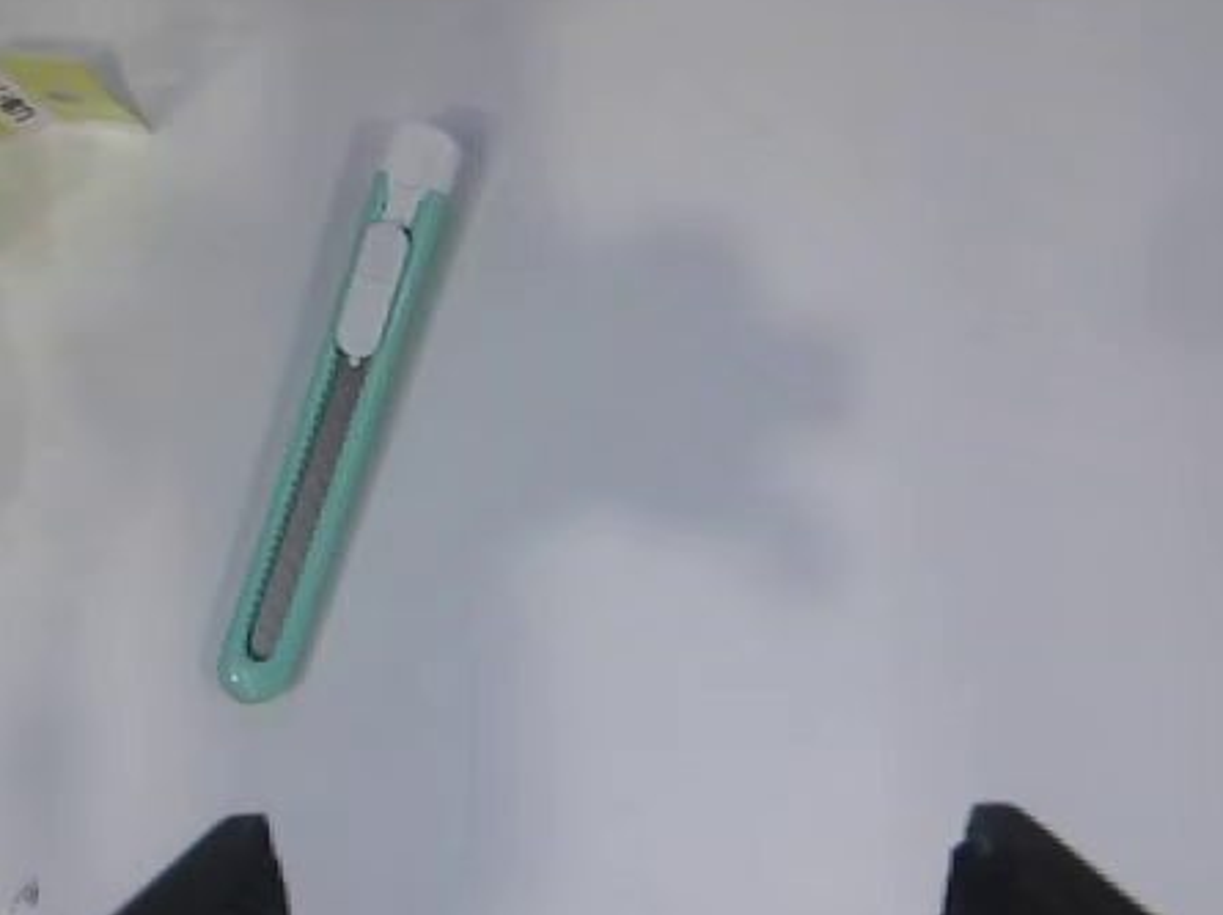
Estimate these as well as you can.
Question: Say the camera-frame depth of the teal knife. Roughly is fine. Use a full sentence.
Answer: The picture puts the teal knife at a depth of 284 mm.

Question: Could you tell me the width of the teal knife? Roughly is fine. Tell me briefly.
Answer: Edge to edge, the teal knife spans 18 mm.

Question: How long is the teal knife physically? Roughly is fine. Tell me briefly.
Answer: The length of the teal knife is about 126 mm.

